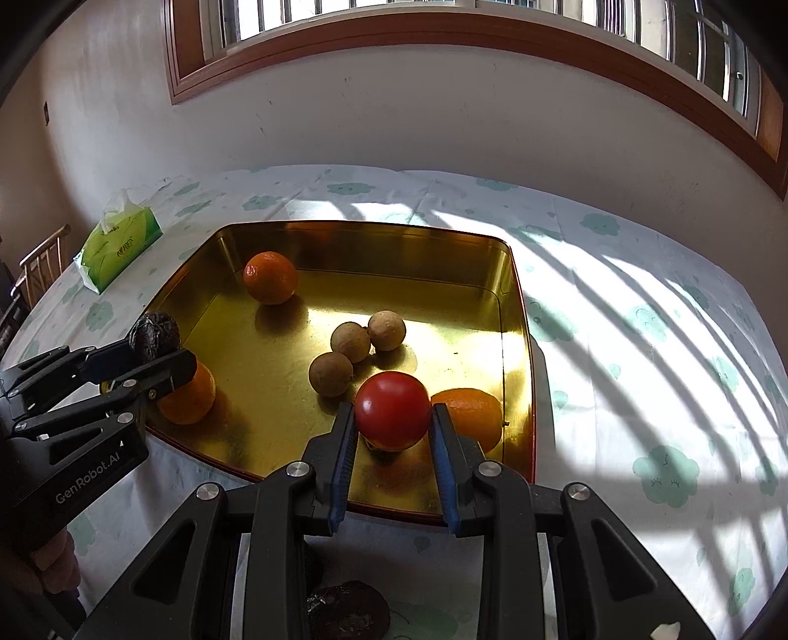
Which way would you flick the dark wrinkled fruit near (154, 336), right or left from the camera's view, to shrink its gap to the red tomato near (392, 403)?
right
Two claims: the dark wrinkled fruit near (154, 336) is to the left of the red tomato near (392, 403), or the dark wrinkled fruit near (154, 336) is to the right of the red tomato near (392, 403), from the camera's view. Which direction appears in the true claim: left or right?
left
